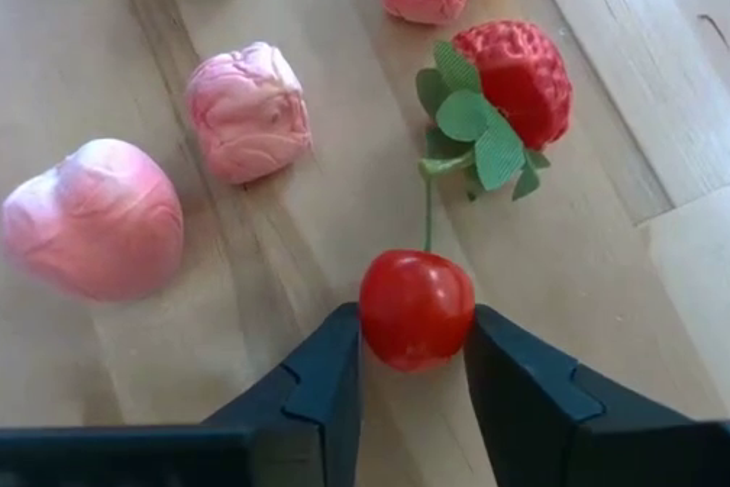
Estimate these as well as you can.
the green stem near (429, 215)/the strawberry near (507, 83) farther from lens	green stem
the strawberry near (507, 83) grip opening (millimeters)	18
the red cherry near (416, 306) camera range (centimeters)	9.5
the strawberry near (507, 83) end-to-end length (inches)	1.1
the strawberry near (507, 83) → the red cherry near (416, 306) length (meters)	0.049
